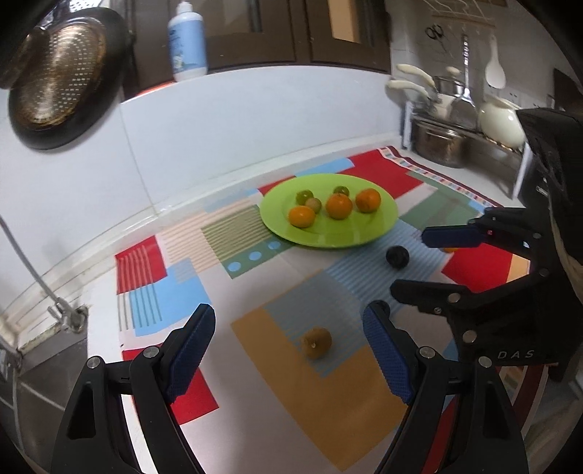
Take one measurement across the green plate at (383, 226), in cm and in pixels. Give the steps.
True span ≈ 21.2 cm
Opposite edges: (259, 211), (398, 211)
Apparent span = 398 − 259 = 139 px
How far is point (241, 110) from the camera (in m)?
0.32
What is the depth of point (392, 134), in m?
0.57
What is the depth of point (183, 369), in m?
0.07
